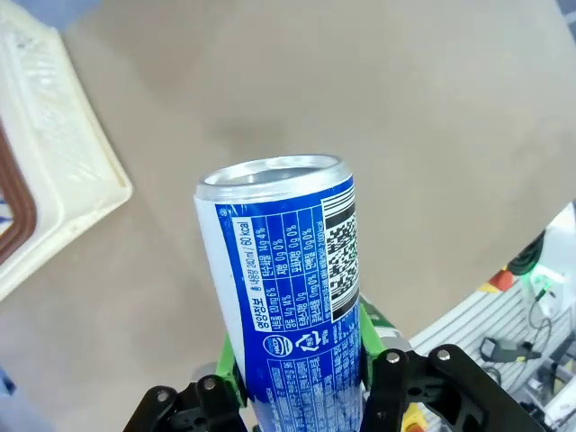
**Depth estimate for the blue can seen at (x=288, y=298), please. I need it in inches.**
3.6 inches.

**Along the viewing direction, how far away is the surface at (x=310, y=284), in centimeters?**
9.1 centimeters.

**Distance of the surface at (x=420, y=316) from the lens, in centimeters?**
45.8 centimeters.

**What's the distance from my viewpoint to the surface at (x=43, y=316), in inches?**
13.9 inches.

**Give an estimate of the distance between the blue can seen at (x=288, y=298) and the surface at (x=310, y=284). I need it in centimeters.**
0.7 centimeters.

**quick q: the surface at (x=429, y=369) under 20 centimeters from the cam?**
Yes.

